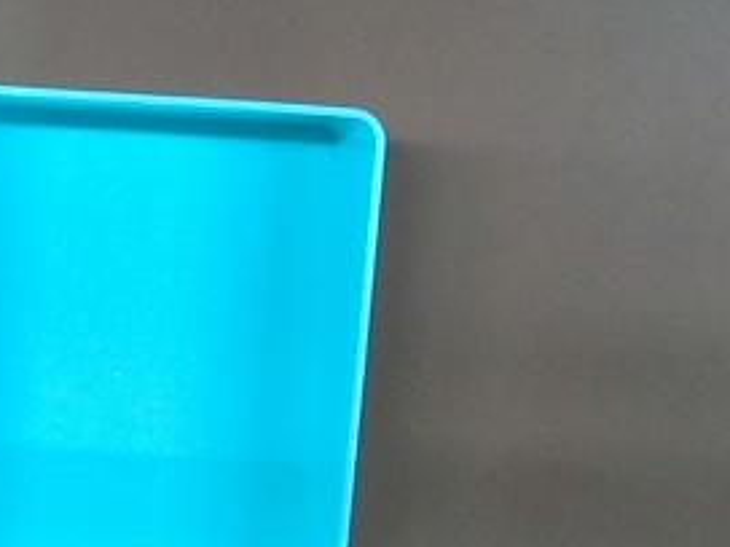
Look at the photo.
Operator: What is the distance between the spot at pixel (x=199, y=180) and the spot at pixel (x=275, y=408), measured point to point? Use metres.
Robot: ~0.133 m
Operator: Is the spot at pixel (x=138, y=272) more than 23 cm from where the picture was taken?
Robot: yes
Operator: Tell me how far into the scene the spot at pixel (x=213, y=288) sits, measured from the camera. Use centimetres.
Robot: ~56.4 cm
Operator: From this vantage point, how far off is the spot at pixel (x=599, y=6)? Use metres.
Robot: ~0.571 m
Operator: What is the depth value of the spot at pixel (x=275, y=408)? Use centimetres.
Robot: ~57.9 cm
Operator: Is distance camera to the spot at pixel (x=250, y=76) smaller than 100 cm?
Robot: yes
